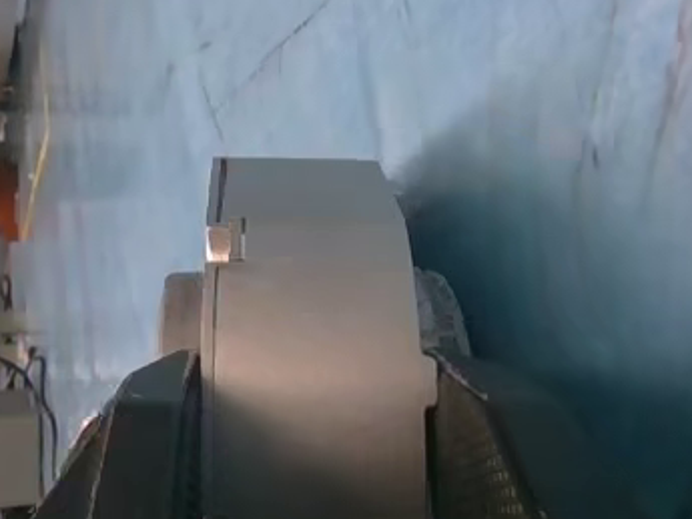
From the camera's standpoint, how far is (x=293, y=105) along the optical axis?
198 millimetres

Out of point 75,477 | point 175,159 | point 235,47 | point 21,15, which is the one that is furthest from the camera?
point 21,15

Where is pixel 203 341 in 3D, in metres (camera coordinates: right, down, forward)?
(-0.016, 0.009, 0.090)

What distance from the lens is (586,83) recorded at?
0.359 feet

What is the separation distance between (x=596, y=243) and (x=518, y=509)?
49 millimetres

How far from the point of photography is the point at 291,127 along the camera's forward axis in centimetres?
20.0

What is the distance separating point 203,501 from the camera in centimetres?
8.4

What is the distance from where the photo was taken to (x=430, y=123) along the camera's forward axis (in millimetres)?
144

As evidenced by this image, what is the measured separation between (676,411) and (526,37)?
56mm

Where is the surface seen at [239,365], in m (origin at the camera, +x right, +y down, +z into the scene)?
(-0.012, 0.012, 0.088)

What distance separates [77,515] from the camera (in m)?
0.065

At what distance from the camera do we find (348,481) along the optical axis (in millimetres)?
86

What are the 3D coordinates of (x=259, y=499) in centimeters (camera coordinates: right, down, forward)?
(-0.9, 2.6, 8.5)

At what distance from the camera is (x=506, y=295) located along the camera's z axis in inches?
4.90

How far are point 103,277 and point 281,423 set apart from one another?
392 millimetres

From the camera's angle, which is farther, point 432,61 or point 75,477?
point 432,61

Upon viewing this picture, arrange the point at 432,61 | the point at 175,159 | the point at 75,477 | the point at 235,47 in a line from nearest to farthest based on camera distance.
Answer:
1. the point at 75,477
2. the point at 432,61
3. the point at 235,47
4. the point at 175,159

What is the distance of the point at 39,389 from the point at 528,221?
0.794 meters

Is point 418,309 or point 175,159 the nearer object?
point 418,309

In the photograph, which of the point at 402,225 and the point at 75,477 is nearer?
the point at 75,477

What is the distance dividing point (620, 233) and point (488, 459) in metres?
0.043

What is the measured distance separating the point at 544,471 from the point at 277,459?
0.095 feet

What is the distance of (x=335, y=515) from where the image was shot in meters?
0.086
